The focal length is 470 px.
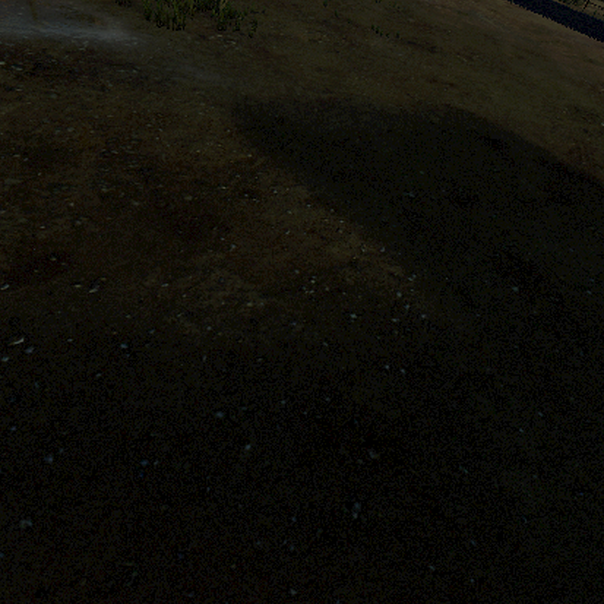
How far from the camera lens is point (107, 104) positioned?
20.8ft

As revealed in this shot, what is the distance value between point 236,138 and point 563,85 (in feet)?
36.9

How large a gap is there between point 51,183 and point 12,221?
722mm

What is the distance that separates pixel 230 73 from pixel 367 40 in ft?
18.9

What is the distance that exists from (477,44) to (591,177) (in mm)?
8930

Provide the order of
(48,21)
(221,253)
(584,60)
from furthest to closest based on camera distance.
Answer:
(584,60)
(48,21)
(221,253)

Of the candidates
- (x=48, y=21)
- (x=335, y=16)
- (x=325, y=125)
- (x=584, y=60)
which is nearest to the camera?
(x=325, y=125)

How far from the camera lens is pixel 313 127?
7.15 m

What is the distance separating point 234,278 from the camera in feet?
13.9

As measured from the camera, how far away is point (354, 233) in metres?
5.09

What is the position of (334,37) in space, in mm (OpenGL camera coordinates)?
(825, 6523, -11787)

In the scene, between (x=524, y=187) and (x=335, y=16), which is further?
(x=335, y=16)

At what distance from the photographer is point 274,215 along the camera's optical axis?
5.08 metres

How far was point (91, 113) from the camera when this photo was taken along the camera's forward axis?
20.0ft

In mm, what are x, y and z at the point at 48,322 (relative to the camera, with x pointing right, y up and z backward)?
(-1854, -159, -3527)

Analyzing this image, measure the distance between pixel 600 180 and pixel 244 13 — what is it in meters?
8.85

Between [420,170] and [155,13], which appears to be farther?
[155,13]

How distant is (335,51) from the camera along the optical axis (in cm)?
1097

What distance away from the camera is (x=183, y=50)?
28.6 feet

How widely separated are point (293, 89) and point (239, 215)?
4.39 metres

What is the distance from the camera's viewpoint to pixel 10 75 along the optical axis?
647 cm

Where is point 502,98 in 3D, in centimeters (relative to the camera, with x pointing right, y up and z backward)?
(464, 467, -1077)

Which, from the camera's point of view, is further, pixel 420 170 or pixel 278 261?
pixel 420 170
